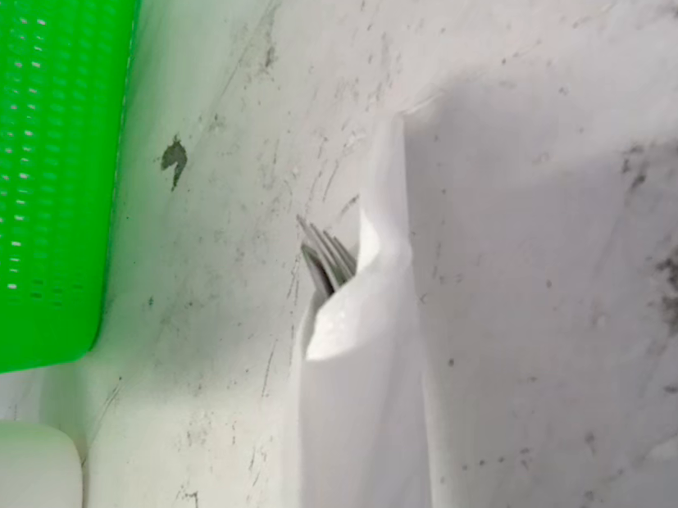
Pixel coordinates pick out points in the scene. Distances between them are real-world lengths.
* **est. distance the spot at pixel (582, 183) to the spot at pixel (527, 446):** 57 millimetres
* **estimated depth of the spot at pixel (559, 383):** 124 millimetres
* **sensor-to-spot at pixel (584, 137) distance:** 131 millimetres
* **camera range to the spot at pixel (627, 392):** 113 millimetres
* **estimated 3D distance, the spot at pixel (584, 137) to the spot at pixel (265, 166):** 131 millimetres
